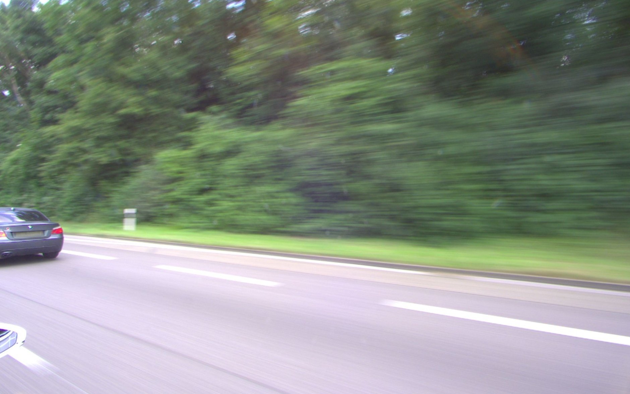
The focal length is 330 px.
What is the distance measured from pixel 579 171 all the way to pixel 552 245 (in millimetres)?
1964

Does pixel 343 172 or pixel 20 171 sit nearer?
pixel 343 172

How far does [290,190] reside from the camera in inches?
505

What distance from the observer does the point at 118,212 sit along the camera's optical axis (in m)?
19.0

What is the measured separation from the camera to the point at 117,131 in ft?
68.1

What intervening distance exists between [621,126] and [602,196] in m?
1.81

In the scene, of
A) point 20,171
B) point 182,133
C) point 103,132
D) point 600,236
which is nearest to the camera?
point 600,236

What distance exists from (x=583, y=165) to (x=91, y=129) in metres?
23.1

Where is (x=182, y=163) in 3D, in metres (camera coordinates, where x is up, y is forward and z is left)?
(1.77, 18.13, 7.25)

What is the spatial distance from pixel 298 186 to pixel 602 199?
9177mm

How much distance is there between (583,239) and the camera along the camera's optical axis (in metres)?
8.15

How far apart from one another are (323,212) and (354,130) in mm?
3042

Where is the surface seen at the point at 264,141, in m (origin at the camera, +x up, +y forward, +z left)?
(2.31, 14.24, 2.19)

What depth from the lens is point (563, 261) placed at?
23.0 ft

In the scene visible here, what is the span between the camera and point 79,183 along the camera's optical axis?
886 inches

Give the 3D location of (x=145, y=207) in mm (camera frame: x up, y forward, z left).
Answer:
(-578, 18186, 9350)

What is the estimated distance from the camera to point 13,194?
2905 cm

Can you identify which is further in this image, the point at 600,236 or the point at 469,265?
the point at 600,236

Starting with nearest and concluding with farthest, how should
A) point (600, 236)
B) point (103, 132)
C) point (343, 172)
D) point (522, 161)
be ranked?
1. point (600, 236)
2. point (522, 161)
3. point (343, 172)
4. point (103, 132)

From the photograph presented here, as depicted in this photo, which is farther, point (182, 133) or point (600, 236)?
point (182, 133)

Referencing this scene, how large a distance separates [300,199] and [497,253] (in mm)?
6748

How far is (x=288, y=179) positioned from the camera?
13228mm

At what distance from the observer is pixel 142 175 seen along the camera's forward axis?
20.1m
